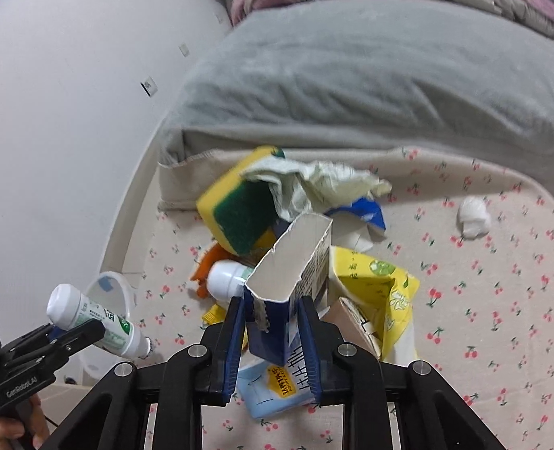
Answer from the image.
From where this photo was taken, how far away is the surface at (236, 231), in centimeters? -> 20 cm.
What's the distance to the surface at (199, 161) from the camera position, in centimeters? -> 26 cm.
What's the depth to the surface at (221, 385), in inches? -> 2 in.
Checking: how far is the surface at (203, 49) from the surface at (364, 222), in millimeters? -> 1846 mm.
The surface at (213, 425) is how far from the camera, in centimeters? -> 19 cm.
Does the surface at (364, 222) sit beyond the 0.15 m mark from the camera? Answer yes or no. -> Yes.
